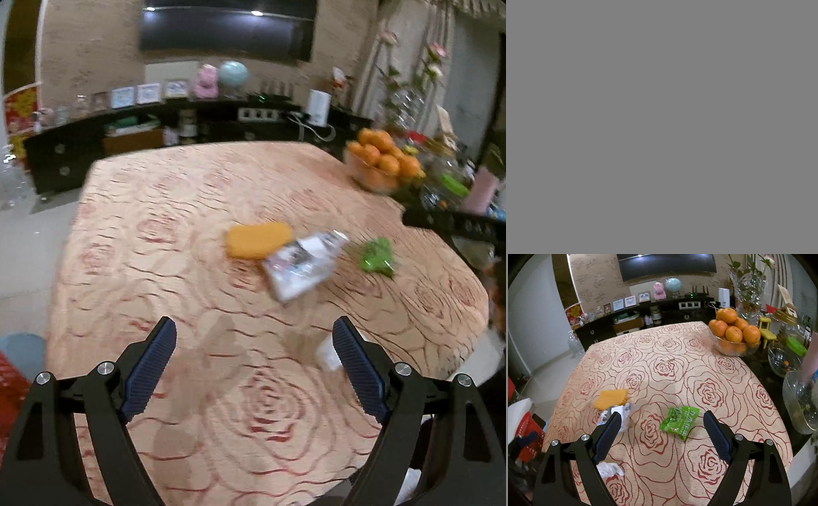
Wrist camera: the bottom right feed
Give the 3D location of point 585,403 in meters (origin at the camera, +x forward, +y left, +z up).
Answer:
(0.286, 0.219, -0.065)

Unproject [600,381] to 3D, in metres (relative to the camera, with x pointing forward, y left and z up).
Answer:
(0.340, 0.195, -0.005)

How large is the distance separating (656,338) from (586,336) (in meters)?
1.24

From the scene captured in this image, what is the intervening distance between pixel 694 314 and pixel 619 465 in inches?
53.14

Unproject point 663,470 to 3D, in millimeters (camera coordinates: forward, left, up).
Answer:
(155, 0, -145)

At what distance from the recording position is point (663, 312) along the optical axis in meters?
1.13

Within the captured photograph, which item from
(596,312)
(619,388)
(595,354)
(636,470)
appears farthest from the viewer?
(596,312)

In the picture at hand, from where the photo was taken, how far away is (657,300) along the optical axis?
1093 mm

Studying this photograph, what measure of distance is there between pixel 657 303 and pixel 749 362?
1133mm

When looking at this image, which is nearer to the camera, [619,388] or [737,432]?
[737,432]

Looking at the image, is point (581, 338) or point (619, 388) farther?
point (581, 338)

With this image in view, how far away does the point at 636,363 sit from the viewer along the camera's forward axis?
1.228ft

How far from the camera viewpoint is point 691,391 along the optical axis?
0.26 meters

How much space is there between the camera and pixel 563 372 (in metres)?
1.32

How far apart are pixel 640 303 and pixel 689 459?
1.38 m

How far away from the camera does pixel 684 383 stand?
0.28 metres

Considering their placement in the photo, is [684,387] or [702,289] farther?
[702,289]

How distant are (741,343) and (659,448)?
0.31m

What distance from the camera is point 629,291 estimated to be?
1274 mm

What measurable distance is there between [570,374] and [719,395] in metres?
1.64

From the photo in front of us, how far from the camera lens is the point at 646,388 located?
11.49 inches

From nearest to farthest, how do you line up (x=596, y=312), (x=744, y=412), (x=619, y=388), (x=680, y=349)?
(x=744, y=412), (x=619, y=388), (x=680, y=349), (x=596, y=312)

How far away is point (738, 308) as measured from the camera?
34.5cm
